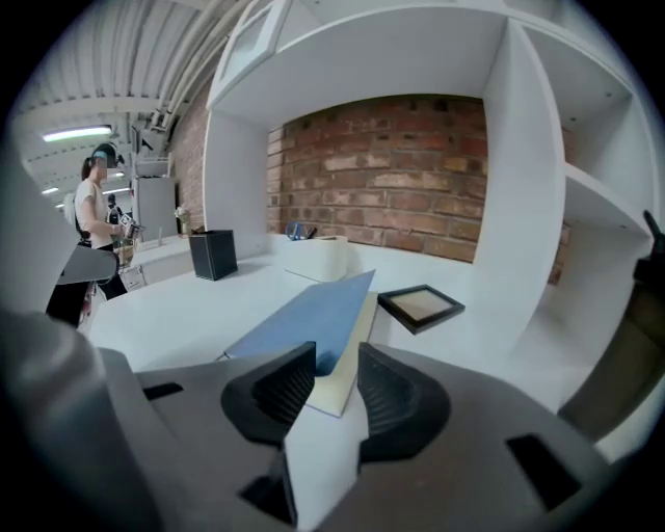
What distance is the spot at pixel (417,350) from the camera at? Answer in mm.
It's roughly 179 millimetres from the lens.
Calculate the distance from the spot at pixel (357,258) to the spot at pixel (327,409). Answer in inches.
About 13.8 inches.
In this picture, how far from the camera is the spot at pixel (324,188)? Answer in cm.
The camera is 50.0 centimetres from the spot at pixel (324,188).
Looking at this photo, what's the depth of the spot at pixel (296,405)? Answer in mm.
The depth is 76 millimetres.
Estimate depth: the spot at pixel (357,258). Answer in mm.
About 420 millimetres.
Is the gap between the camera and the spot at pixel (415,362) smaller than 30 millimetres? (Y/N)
N
